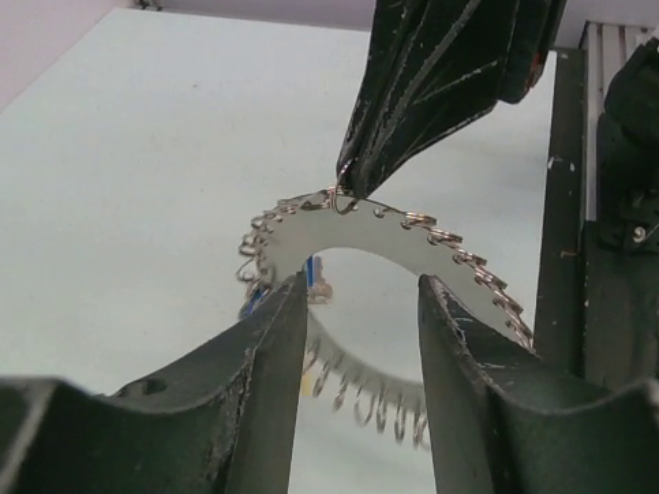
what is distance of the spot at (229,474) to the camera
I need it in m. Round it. Approx. 0.07 meters.
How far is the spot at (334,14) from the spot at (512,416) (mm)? Approx. 871 millimeters.
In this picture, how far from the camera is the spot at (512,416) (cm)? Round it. Approx. 6 centimeters.
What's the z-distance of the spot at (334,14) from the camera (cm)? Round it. Approx. 84 centimeters.
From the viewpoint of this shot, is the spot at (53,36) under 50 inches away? Yes.
